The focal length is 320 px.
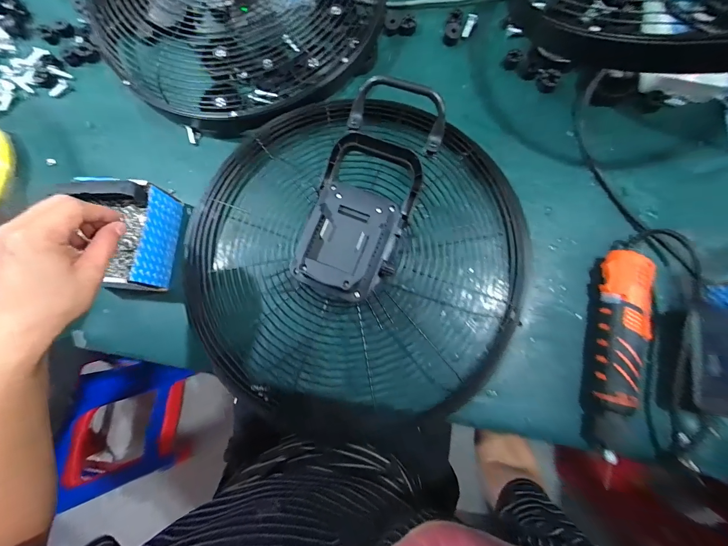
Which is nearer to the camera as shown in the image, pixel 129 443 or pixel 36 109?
pixel 36 109

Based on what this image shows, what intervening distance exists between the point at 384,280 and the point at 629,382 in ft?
0.971

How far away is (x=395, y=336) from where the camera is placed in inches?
16.20

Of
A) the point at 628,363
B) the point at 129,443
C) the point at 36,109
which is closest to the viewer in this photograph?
the point at 628,363

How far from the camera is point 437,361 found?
404 mm

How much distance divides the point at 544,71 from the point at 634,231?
25.9cm

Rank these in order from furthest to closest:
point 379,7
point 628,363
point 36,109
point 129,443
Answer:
1. point 129,443
2. point 36,109
3. point 379,7
4. point 628,363

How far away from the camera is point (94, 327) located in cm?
44.1

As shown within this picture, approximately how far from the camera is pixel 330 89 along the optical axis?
465 mm

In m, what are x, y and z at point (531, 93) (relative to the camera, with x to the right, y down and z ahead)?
(0.244, -0.261, 0.465)

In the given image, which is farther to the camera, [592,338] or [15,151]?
[15,151]

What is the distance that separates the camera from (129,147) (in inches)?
18.83

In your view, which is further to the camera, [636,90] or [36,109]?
[36,109]

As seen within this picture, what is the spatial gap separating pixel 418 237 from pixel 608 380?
0.275 meters

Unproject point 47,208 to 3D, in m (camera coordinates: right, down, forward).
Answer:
(-0.272, -0.055, 0.275)

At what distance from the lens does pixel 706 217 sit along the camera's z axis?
0.482 meters

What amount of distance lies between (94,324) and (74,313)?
0.630ft

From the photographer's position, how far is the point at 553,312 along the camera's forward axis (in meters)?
0.408

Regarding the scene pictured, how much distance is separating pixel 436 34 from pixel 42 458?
0.697 m

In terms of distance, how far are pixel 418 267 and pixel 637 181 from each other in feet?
1.009

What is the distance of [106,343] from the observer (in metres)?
0.444

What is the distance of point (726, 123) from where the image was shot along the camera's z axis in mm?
429

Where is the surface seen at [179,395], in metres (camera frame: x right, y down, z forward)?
(-0.578, 0.384, 1.001)
